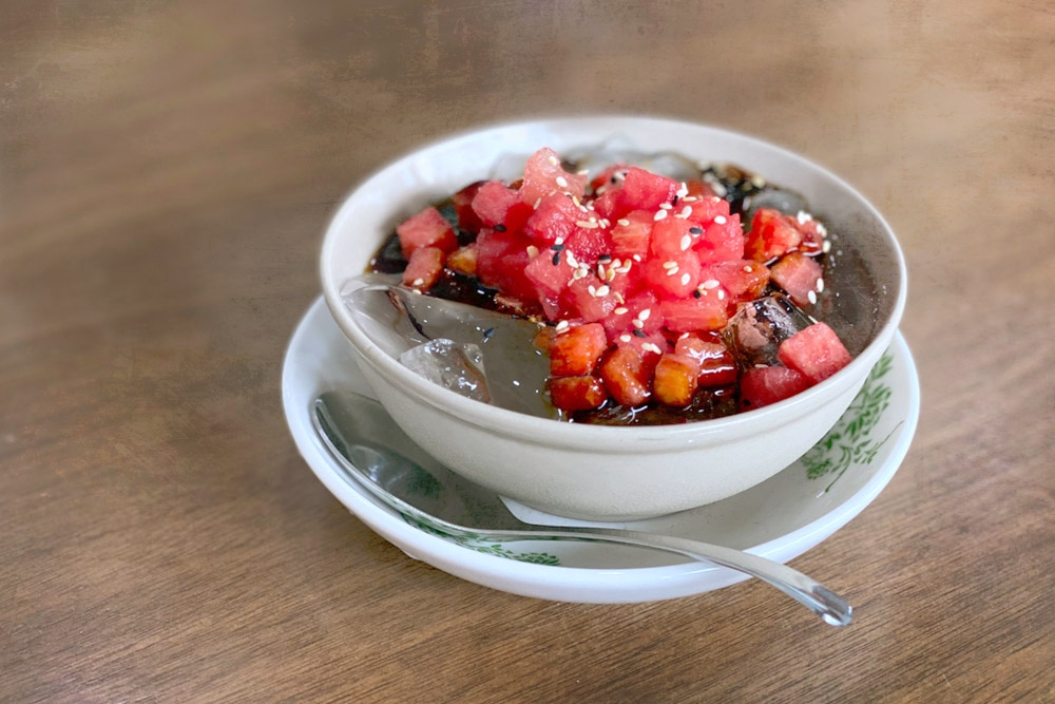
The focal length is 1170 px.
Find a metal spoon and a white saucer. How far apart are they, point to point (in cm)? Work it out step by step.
Metal spoon: at (488, 514), depth ≈ 31.8 cm
White saucer: at (625, 567), depth ≈ 30.9 cm
Gap in the image plane ≈ 3.8 cm
Depth gap = 31.8 − 30.9 = 0.9 cm
Distance = √(gap in the image plane² + depth gap²) = √(3.8² + 0.9²) = 3.9 cm
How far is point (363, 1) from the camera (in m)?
0.39
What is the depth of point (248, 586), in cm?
32.6
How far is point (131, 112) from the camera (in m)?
0.39
